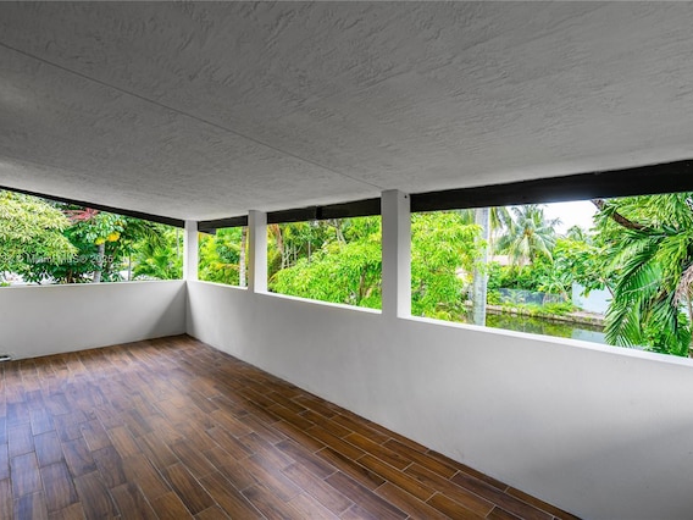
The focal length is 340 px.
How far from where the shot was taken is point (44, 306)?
4646 mm

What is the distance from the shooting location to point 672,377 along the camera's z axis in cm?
167

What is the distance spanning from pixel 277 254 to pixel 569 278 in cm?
650

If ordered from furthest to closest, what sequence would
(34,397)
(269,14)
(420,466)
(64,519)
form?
(34,397)
(420,466)
(64,519)
(269,14)

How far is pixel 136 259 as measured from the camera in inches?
332

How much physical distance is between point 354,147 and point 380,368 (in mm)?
1890

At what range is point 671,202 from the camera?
3.15m

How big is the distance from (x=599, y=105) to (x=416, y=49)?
735mm

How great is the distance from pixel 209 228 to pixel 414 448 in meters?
4.50

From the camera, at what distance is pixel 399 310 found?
110 inches

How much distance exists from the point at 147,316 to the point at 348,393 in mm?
3980

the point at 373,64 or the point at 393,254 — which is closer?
the point at 373,64

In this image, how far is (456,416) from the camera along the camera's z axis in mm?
2422

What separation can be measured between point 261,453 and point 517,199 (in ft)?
8.46

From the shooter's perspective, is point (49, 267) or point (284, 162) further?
point (49, 267)

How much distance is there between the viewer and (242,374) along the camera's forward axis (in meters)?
4.04

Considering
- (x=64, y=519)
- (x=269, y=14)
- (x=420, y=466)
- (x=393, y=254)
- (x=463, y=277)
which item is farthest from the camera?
(x=463, y=277)

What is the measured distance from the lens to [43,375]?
3.95 metres

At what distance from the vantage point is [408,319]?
2713 mm

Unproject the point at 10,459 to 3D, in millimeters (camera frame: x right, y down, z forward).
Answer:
(-2354, 1399, 2371)

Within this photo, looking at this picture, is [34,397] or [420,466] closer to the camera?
[420,466]

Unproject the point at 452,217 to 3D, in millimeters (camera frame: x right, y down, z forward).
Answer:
(1766, -701, 5622)

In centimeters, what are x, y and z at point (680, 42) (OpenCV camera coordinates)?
(86, -56, 87)
